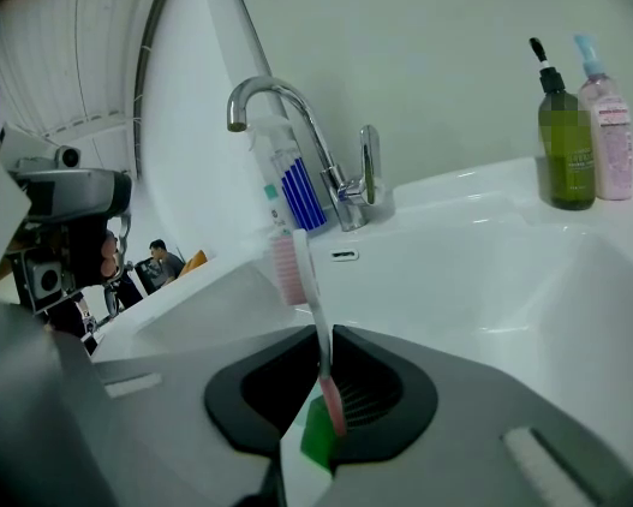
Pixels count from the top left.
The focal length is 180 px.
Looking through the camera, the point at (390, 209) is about 0.28 m away.
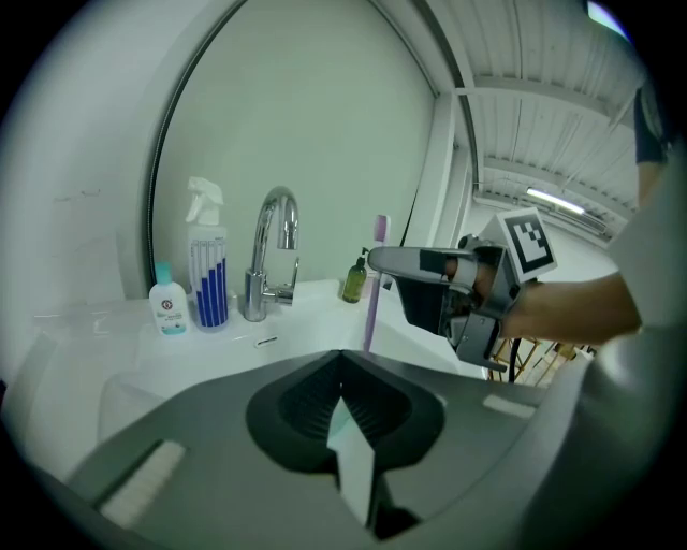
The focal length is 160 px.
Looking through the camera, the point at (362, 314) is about 0.50 m away.
